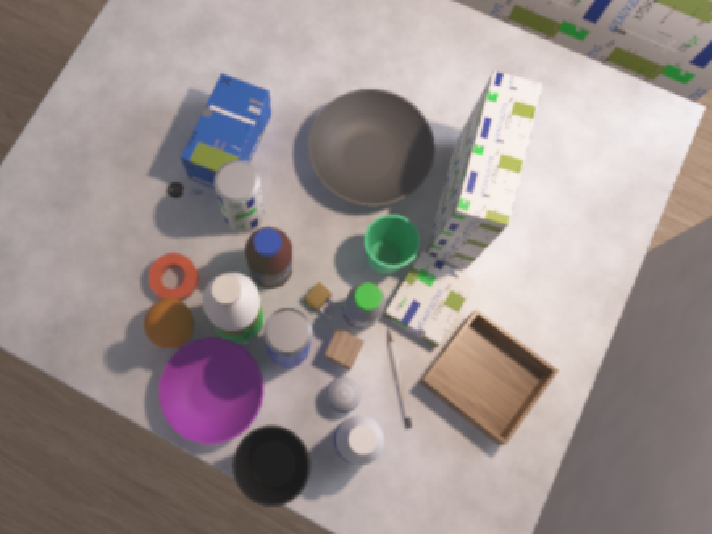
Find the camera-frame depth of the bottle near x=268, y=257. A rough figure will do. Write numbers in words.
Eighty-six centimetres
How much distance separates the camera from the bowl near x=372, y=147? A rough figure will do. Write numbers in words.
One hundred two centimetres
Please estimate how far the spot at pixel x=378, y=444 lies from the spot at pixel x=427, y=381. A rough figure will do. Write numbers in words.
Eleven centimetres
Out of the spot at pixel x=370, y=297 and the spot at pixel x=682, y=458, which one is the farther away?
The spot at pixel x=682, y=458
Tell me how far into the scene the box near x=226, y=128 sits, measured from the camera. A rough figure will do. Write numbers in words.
Ninety-four centimetres
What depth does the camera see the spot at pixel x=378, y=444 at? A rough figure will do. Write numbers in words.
Eighty-five centimetres
